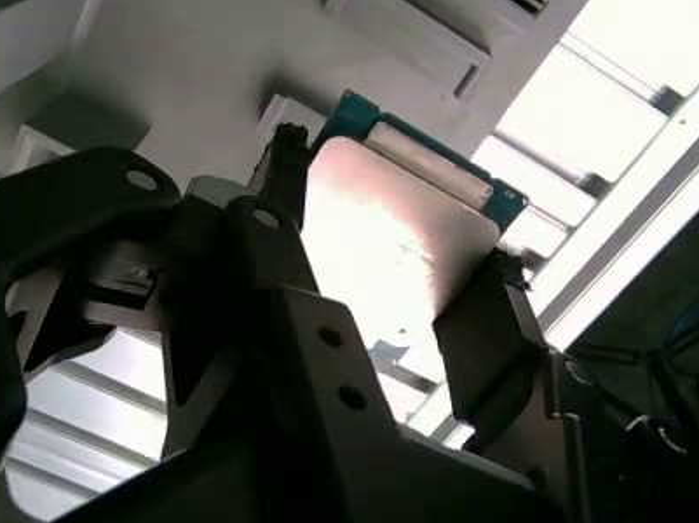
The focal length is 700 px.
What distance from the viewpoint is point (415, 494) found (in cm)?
7.1

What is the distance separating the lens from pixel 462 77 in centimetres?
23.7

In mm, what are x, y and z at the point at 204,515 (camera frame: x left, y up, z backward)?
(14, -24, -65)

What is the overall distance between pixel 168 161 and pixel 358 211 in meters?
0.144

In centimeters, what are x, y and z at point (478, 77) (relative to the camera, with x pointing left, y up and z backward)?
(-4.3, 6.2, -23.5)

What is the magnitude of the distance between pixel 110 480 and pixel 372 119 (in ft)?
0.992

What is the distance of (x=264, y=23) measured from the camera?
0.238 meters

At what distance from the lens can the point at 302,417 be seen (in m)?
0.074

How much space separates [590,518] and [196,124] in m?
0.212

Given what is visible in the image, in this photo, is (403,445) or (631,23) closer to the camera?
(403,445)

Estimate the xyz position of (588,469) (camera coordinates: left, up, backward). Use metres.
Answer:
(-0.031, -0.027, -0.089)

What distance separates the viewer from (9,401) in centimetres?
6.3

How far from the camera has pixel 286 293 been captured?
9.0cm

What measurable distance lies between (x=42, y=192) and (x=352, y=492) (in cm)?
5.8

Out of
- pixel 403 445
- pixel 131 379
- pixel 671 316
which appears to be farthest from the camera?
pixel 671 316

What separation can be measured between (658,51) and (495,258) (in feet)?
0.482

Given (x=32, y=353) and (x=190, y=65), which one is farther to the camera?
(x=190, y=65)

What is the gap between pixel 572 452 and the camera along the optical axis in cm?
9.3

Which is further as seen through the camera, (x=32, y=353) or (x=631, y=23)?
(x=631, y=23)

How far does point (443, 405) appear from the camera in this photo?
331 millimetres

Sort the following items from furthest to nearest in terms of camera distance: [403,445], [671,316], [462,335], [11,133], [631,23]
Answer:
1. [671,316]
2. [11,133]
3. [631,23]
4. [462,335]
5. [403,445]

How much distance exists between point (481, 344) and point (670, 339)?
127.2 cm

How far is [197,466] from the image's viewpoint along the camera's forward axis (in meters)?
0.070
